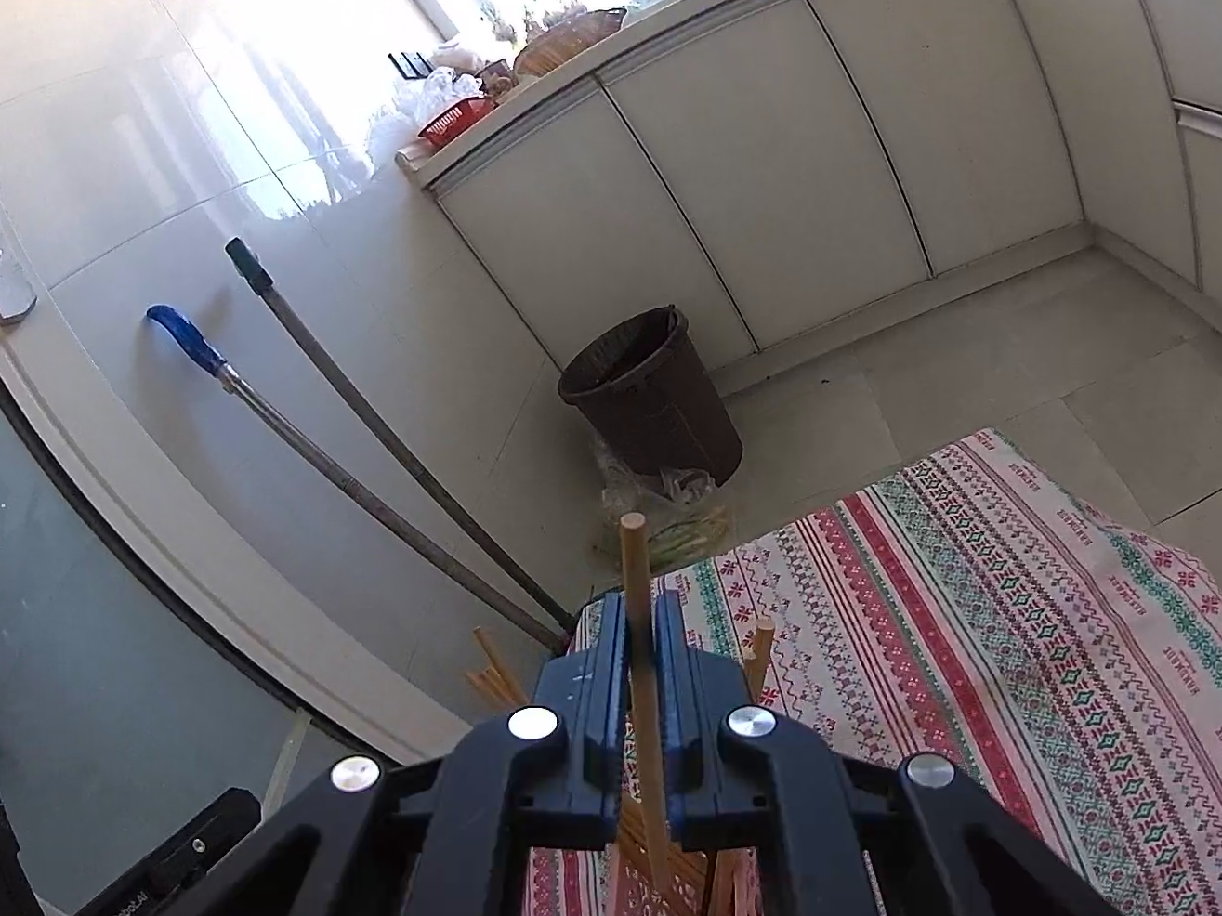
In this photo, the way the cloth near [965, 613] must go, left or right, to reach the dark bin near [639, 383] is left.
In image terms, the vertical direction the cloth near [965, 613] must move to reach the dark bin near [639, 383] is up.
With the cloth near [965, 613] as reference, camera depth of the dark bin near [639, 383]: farther.
